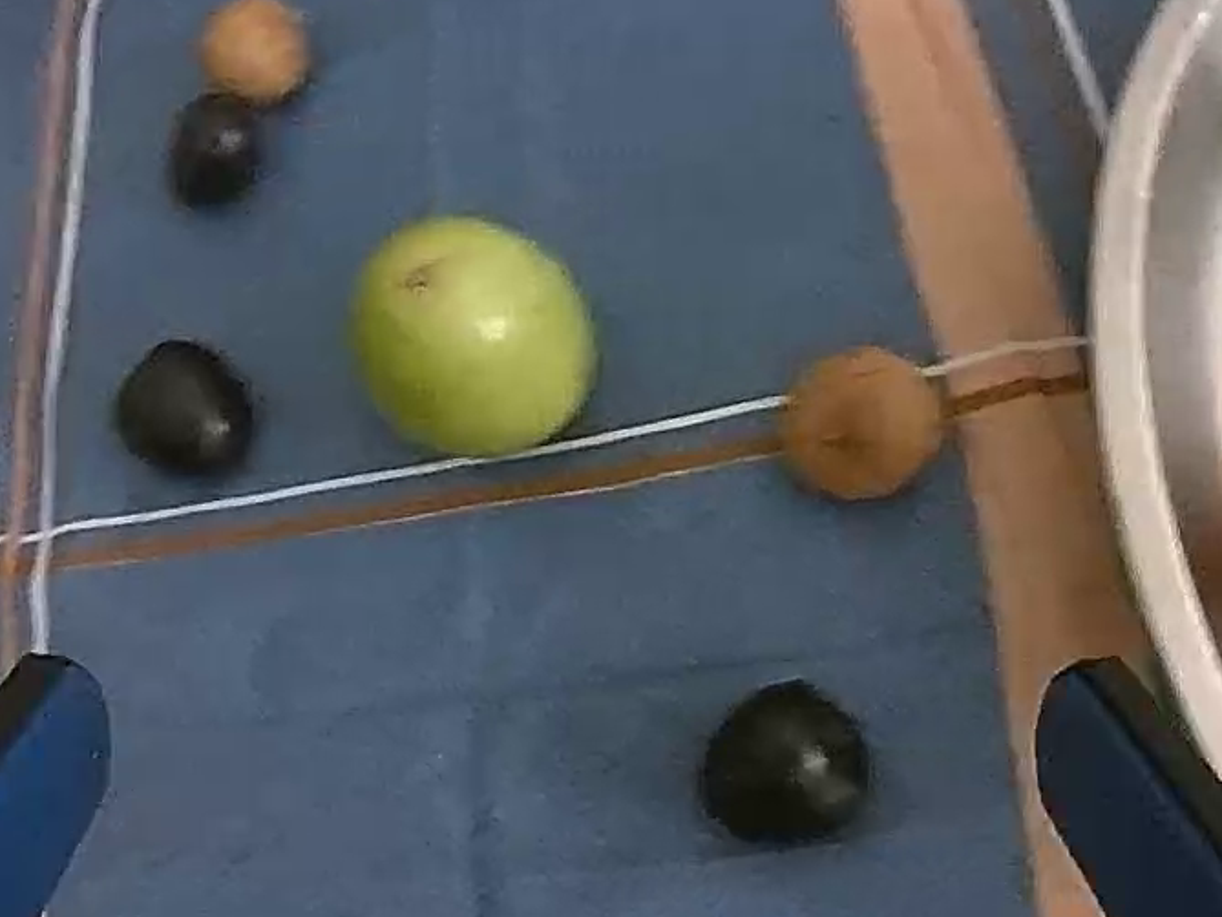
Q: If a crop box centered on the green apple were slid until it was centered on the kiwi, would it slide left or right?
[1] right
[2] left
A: 1
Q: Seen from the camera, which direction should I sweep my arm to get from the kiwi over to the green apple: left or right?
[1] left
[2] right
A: 1
